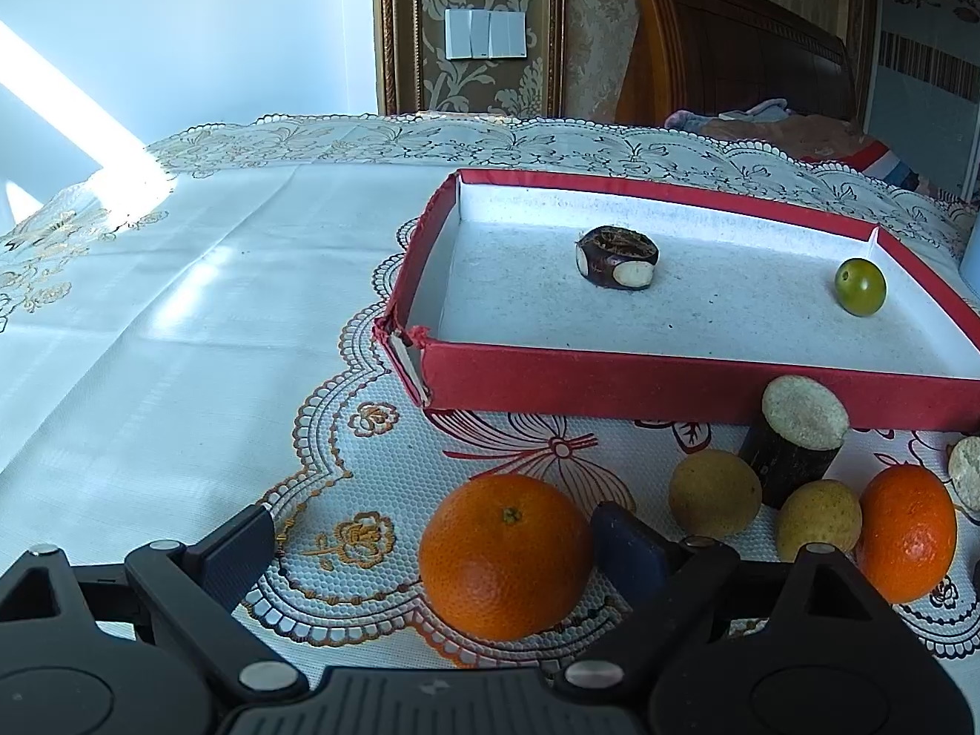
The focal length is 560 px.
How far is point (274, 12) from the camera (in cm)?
66.8
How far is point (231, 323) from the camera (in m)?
0.250
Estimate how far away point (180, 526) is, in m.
0.159
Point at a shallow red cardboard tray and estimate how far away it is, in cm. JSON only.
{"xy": [440, 372], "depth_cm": 18.2}
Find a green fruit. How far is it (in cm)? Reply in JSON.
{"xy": [861, 288], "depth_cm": 24.0}
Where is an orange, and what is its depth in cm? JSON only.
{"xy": [506, 560], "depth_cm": 11.9}
